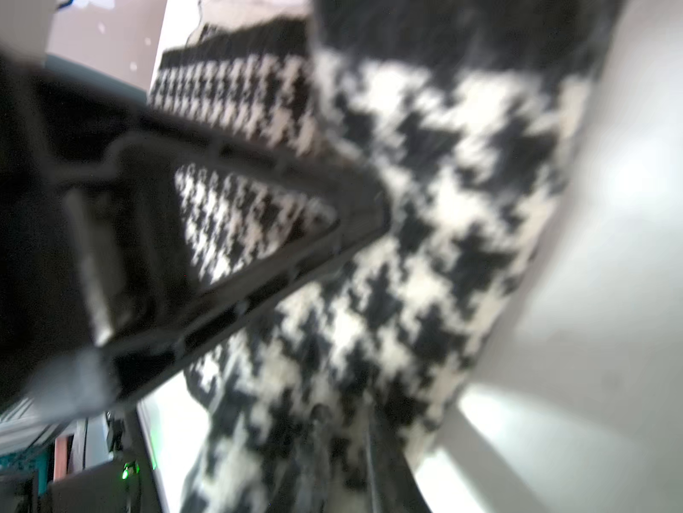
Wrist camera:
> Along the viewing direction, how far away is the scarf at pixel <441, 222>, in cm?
I'd estimate 8.6 centimetres.
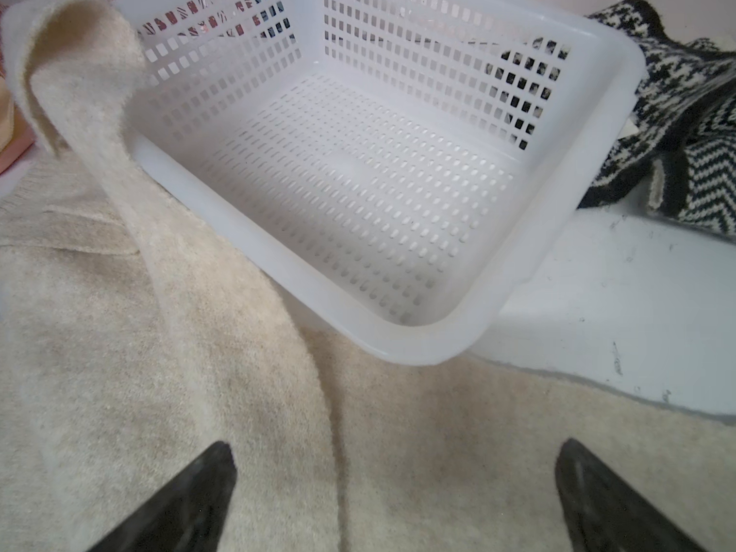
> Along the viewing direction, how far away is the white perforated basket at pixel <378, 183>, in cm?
I'd estimate 30.0 centimetres.
